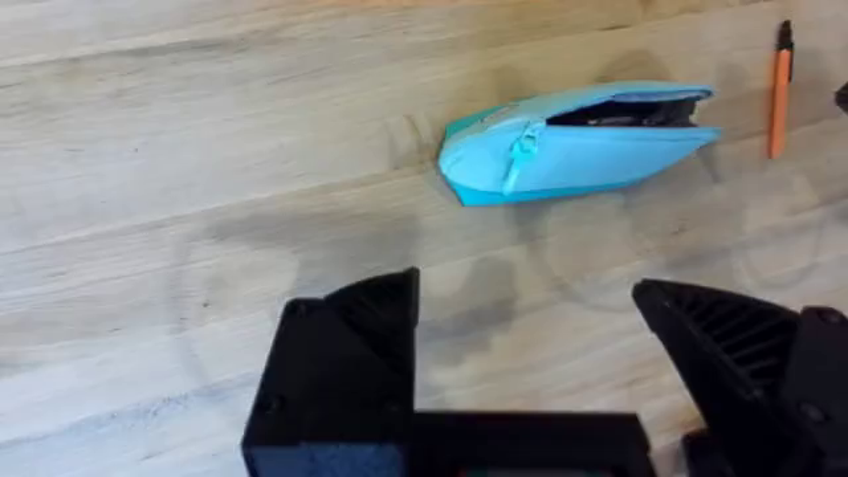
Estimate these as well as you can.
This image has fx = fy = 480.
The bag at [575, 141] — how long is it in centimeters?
21.9 cm
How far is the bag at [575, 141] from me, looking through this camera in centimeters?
35.8 cm
